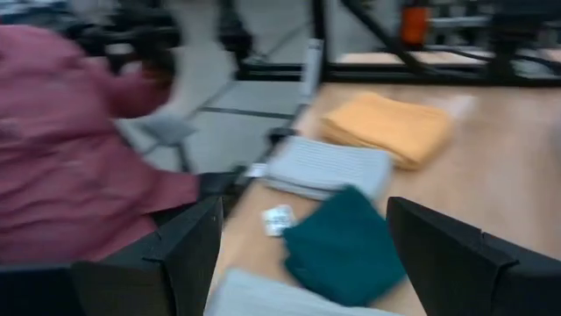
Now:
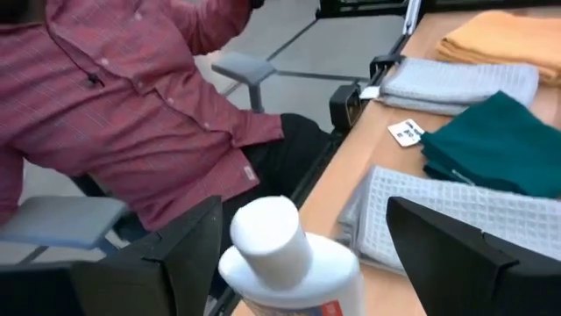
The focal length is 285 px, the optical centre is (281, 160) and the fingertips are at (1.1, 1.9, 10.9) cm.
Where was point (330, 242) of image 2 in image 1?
out of view
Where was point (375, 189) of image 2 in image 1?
[227, 297]
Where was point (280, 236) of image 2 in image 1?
out of view
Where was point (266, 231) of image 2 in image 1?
out of view
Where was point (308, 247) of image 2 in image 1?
out of view
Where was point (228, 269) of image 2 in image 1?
out of view
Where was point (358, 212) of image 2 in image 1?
out of view
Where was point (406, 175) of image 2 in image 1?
[257, 279]
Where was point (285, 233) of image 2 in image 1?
out of view
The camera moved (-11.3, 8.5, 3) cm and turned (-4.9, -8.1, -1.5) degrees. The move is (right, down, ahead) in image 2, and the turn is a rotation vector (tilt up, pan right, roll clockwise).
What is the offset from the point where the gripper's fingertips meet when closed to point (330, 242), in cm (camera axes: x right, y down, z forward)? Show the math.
Same point in image 1: out of view, so can't triangulate
Depth ~ 12.2 cm
Right of the camera = (x - centre x) * depth / focal length = (330 - 281) * 12.2 / 285 = 2.1 cm
Down from the camera = (y - centre y) * depth / focal length = (242 - 160) * 12.2 / 285 = 3.5 cm
Offset = (right, down, depth) - fingertips = (2.1, 3.5, 12.2) - (1.1, 1.9, 10.9) = (1.0, 1.6, 1.3) cm
Between the fingers? no
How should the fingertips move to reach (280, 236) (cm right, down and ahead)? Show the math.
Same point in image 1: out of view, so can't triangulate
Depth ~ 9.8 cm
Right of the camera = (x - centre x) * depth / focal length = (280 - 281) * 9.8 / 285 = 0.0 cm
Down from the camera = (y - centre y) * depth / focal length = (236 - 160) * 9.8 / 285 = 2.6 cm
Offset = (right, down, depth) - fingertips = (0.0, 2.6, 9.8) - (1.1, 1.9, 10.9) = (-1.1, 0.7, -1.1) cm
Between the fingers? yes
